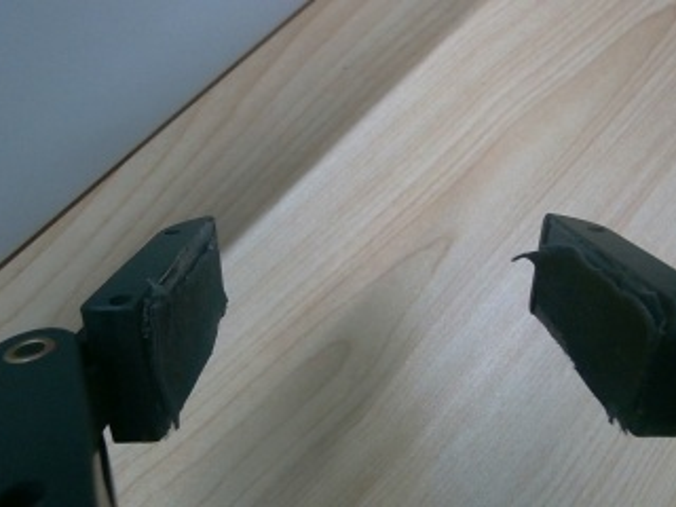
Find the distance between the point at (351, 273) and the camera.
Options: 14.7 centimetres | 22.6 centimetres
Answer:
14.7 centimetres
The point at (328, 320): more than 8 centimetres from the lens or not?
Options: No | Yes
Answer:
Yes
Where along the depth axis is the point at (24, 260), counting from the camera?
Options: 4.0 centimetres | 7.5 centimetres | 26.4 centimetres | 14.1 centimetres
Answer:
14.1 centimetres
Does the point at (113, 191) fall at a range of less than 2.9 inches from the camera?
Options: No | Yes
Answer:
No
